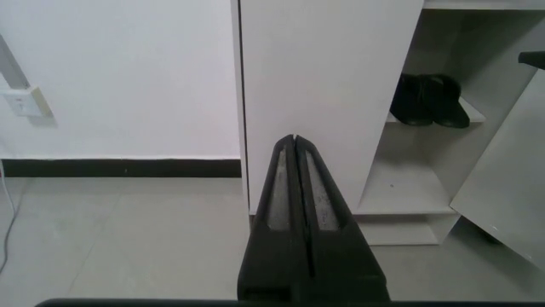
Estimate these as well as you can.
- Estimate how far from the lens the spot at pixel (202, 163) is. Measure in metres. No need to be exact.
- 0.70 metres
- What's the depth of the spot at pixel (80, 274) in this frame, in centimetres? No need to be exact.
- 55 centimetres
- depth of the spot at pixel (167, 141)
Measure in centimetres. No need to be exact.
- 67 centimetres
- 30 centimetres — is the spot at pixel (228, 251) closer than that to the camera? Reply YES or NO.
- NO
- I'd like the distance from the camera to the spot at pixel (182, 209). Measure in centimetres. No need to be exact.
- 66 centimetres
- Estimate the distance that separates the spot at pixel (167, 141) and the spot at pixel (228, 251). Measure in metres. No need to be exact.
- 0.30 metres
